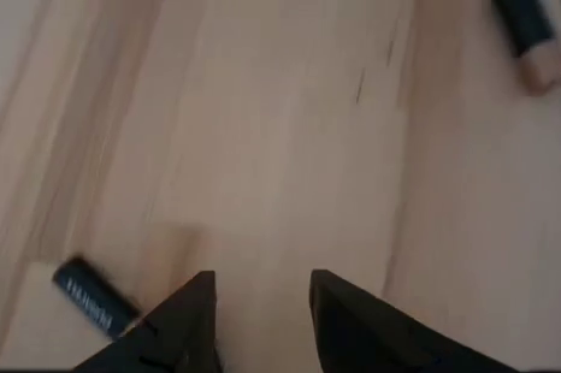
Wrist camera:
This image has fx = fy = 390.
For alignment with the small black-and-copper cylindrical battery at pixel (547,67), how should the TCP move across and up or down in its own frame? right: 0.115 m and up: 0.060 m
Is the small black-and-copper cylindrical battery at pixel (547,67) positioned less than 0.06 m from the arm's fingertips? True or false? false
